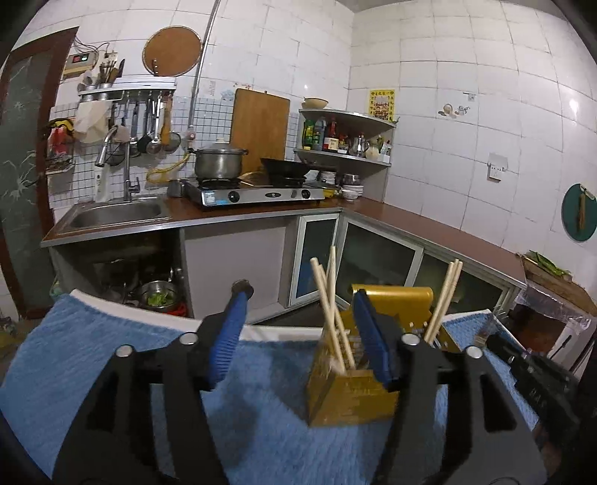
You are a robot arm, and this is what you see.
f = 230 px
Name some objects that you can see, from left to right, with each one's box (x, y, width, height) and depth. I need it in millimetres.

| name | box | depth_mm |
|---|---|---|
| metal faucet | [123, 142, 17, 59] | 963 |
| metal ladle | [146, 93, 16, 62] | 977 |
| gas stove | [185, 178, 139, 29] | 940 |
| silver cooking pot | [194, 140, 55, 39] | 1001 |
| wooden cutting board | [230, 89, 60, 84] | 1418 |
| black wok | [261, 158, 59, 20] | 1271 |
| gold box | [307, 285, 126, 141] | 180 |
| wooden chopstick | [310, 257, 36, 116] | 229 |

